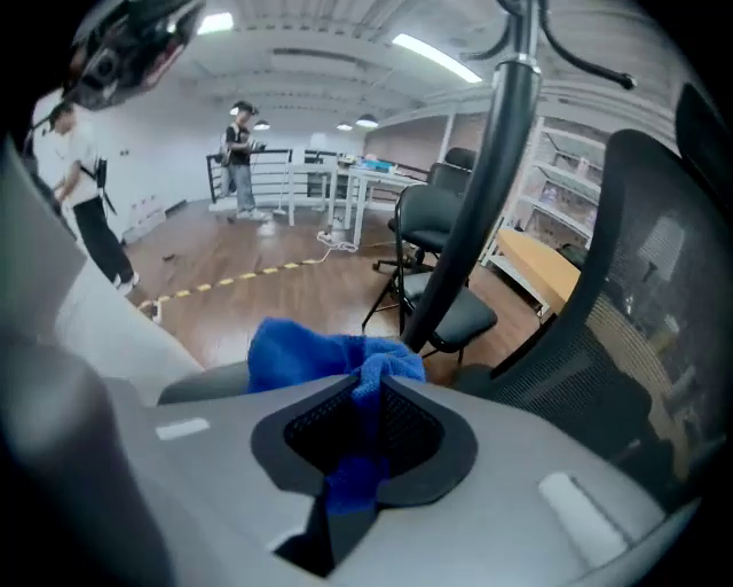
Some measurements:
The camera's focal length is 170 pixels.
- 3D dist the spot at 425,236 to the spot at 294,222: 6 feet
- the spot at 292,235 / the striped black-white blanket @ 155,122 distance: Striped black-white blanket not found
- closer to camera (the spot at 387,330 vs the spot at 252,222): The spot at 387,330
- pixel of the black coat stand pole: 481,172
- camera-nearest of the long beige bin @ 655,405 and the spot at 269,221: Long beige bin not visible
